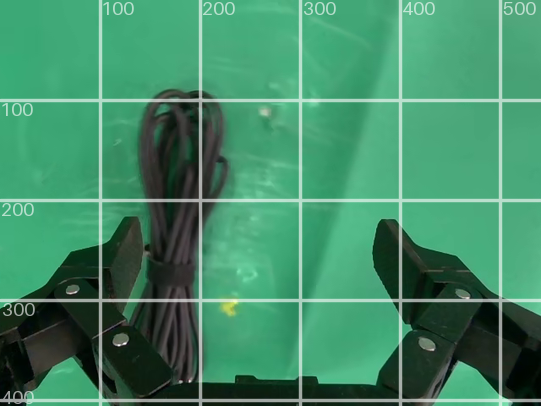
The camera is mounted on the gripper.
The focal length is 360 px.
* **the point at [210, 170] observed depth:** 19.5 cm
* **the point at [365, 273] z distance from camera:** 23.5 cm
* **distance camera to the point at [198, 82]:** 20.2 cm
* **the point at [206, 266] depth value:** 21.4 cm
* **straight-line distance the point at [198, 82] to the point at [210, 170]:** 5.2 cm
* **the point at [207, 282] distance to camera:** 21.6 cm
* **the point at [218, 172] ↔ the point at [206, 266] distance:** 5.7 cm
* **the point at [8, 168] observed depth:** 19.0 cm
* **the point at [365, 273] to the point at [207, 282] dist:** 9.9 cm
